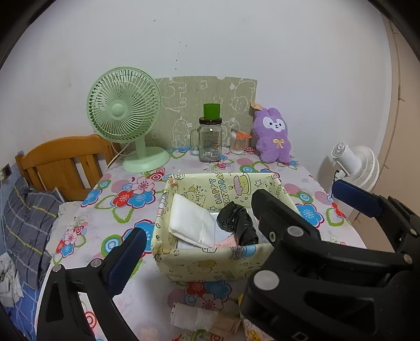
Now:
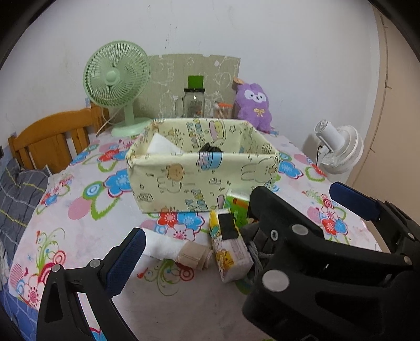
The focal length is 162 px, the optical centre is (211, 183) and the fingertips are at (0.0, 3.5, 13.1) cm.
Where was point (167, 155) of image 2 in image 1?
[198, 249]
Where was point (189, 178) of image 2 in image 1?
[221, 266]
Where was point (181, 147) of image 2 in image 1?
[203, 203]
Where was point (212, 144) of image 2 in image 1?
[237, 200]
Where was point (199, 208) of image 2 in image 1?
[226, 278]
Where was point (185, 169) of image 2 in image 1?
[217, 261]
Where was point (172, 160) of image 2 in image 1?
[205, 256]
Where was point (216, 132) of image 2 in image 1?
[241, 187]
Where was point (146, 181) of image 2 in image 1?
[176, 268]
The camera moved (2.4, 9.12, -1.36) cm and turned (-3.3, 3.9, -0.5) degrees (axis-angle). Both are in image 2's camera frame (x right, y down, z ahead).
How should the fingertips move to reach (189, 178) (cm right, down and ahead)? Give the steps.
In image 1: (221, 266)
Lens distortion: too large to triangulate
Estimated depth ~ 18.8 cm
Right of the camera = (x - centre x) * depth / focal length = (189 - 211) * 18.8 / 162 = -2.6 cm
Down from the camera = (y - centre y) * depth / focal length = (178 - 183) * 18.8 / 162 = -0.6 cm
Offset = (right, down, depth) - fingertips = (-2.6, -0.6, 18.8) - (0.0, 3.5, 13.1) = (-2.6, -4.1, 5.7) cm
Would the fingertips close on that exact spot? no
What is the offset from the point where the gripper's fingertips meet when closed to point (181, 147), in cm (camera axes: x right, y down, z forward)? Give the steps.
In image 1: (203, 203)
Lens distortion: small
Without the rotation = (203, 203) rotated by (3.3, -3.9, 0.5) degrees = (192, 194)
Shift in y = 194 - 147 = 47 px
Pixels from centre = 194 - 183 = 11 px
Depth = (focal length * move down - pixels from centre * move ahead) / shift = (162 * 9.12 - 11 * (-1.36)) / 47 = (1477.44 - (-14.96)) / 47 = 1492.4 / 47 = 31.8 cm
Right of the camera ~ -6.1 cm
Down from the camera ~ -7.4 cm
Offset = (right, down, depth) - fingertips = (-6.1, -7.4, 31.8) - (0.0, 3.5, 13.1) = (-6.1, -10.9, 18.7) cm
Would the fingertips close on that exact spot? no
